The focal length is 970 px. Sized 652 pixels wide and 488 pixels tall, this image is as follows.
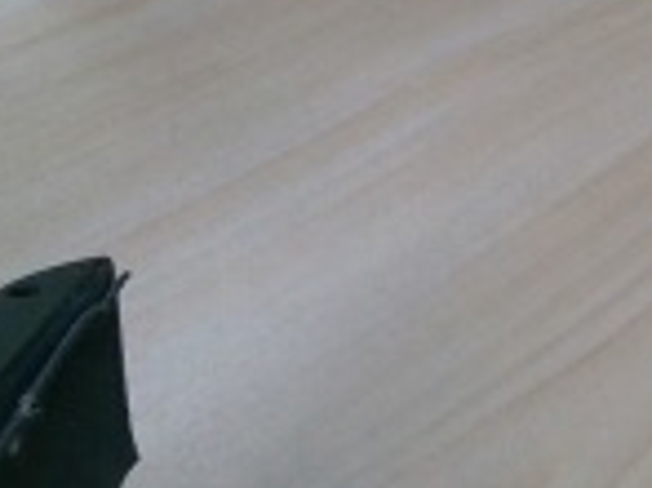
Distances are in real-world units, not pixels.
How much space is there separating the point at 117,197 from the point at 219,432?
0.153 ft

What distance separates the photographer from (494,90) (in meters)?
0.204

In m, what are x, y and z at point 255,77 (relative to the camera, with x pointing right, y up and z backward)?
(-0.014, 0.033, -0.193)

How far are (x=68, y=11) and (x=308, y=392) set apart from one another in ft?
0.297

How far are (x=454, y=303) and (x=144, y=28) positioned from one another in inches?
3.23

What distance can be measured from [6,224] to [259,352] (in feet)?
0.157

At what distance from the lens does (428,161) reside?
0.190 m

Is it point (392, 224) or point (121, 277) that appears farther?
point (392, 224)

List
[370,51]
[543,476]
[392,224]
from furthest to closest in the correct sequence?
[370,51] → [392,224] → [543,476]

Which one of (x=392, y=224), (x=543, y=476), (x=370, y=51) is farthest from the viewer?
(x=370, y=51)

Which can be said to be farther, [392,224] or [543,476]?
[392,224]

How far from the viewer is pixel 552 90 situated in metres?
0.207

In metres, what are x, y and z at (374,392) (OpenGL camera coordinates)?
(0.008, -0.025, -0.162)

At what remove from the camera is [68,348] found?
8.5cm

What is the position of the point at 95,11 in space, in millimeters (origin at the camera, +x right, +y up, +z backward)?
(-45, 46, -193)

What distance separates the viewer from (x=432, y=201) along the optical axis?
0.185 meters

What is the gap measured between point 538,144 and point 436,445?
0.072 m

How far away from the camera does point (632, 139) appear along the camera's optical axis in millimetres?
204

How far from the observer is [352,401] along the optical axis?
16.1cm

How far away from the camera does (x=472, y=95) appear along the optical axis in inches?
7.94

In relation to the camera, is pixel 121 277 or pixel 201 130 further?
pixel 201 130

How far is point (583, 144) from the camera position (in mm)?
201

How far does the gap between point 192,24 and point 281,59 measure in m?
0.019
